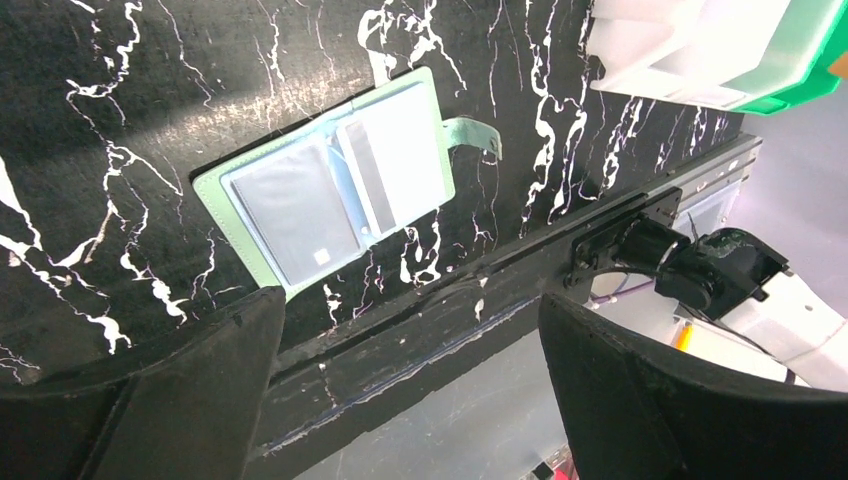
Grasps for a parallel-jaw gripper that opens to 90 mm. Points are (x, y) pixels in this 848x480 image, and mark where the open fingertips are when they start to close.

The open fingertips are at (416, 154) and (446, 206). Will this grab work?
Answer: No

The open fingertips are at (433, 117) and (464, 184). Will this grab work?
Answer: No

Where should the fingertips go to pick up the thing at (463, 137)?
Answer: [[454, 142], [488, 121]]

